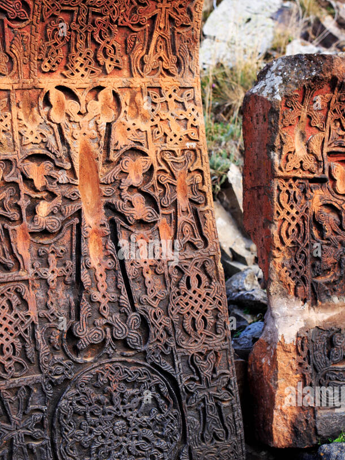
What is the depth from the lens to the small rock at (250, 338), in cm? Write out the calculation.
Edges: (260, 320), (239, 358)
Actual size across the view ≈ 22.2 cm
Size in pixels = √((260 - 239)² + (358 - 320)²) = 43 px
Focal length ≈ 640 px
Depth = focal length · actual size / size in pixels = 640 · 22.2 / 43 = 330.4 cm
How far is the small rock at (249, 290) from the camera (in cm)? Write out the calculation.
Edges: (249, 267), (249, 309)
Actual size across the view ≈ 25.7 cm
Size in pixels = 309 - 267 = 42 px
Depth = focal length · actual size / size in pixels = 640 · 25.7 / 42 = 391.6 cm
